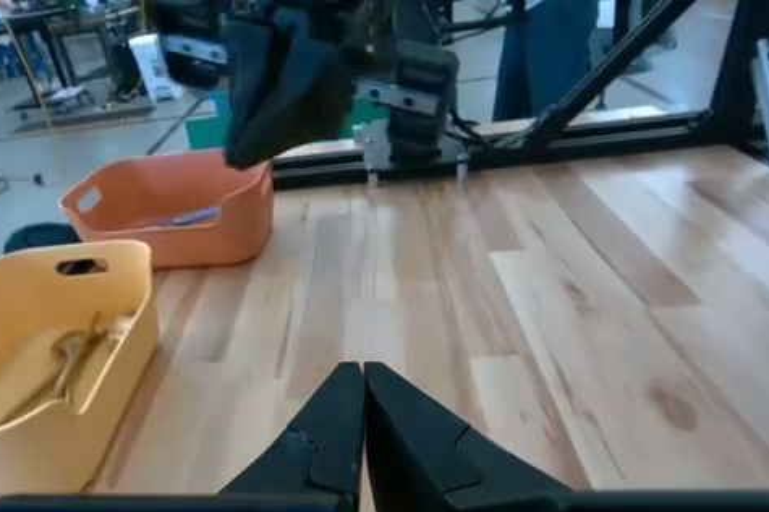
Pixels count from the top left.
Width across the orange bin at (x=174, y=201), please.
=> 8 inches
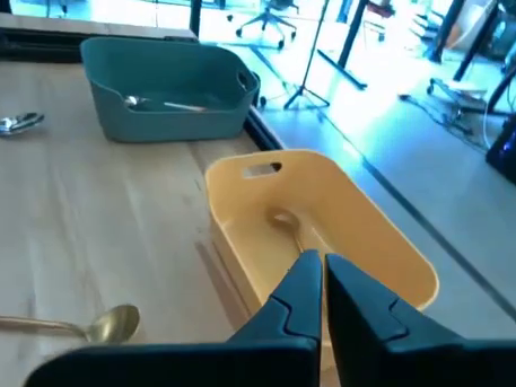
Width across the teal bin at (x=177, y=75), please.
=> 8 inches
